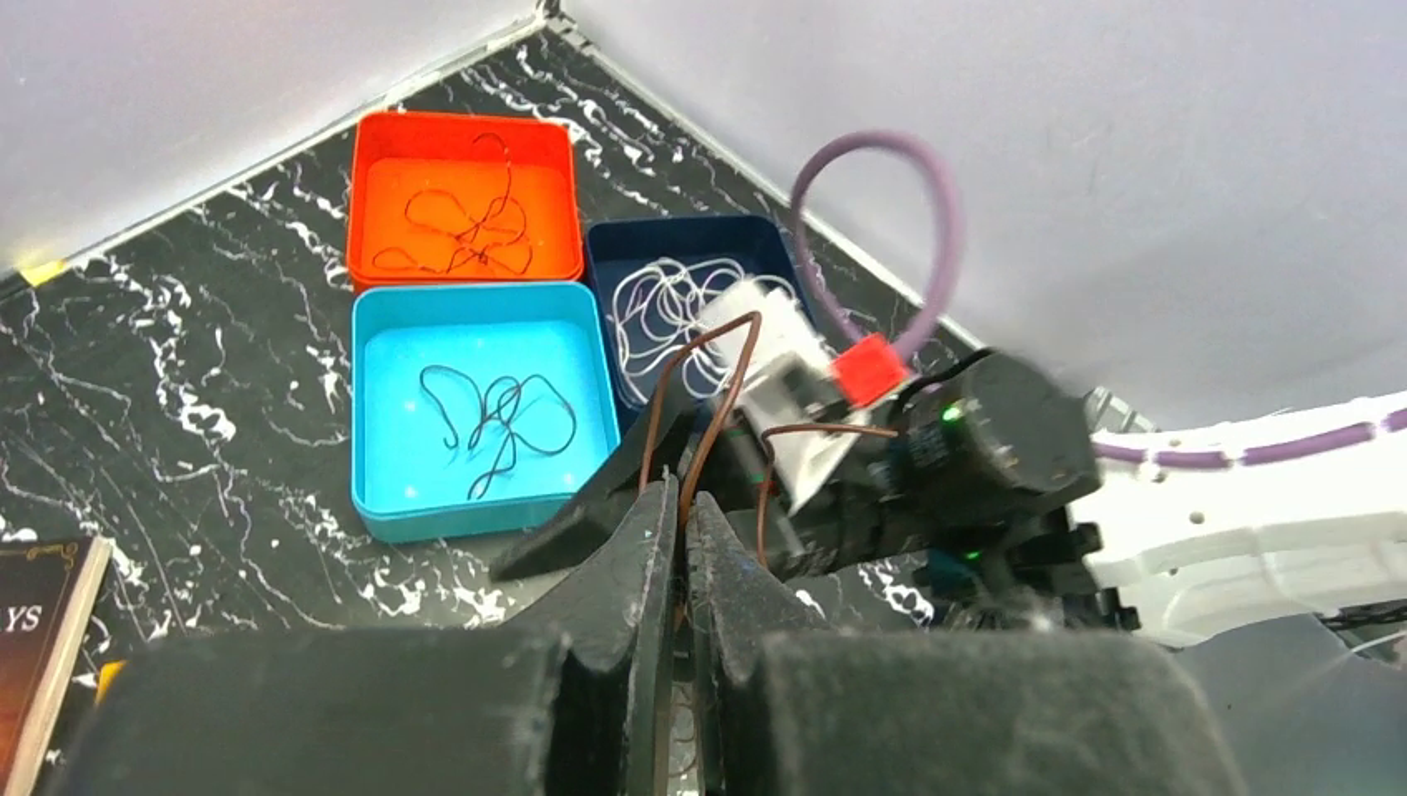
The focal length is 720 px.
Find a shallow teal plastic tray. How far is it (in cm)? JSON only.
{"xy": [485, 330], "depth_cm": 60.8}
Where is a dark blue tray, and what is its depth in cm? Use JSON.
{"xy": [691, 239], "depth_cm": 67.4}
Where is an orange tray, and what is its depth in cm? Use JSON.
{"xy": [462, 216], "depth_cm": 65.9}
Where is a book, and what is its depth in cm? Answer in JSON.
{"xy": [50, 572], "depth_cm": 44.2}
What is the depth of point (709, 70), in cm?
77.5
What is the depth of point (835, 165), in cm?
75.1
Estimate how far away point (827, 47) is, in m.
0.670
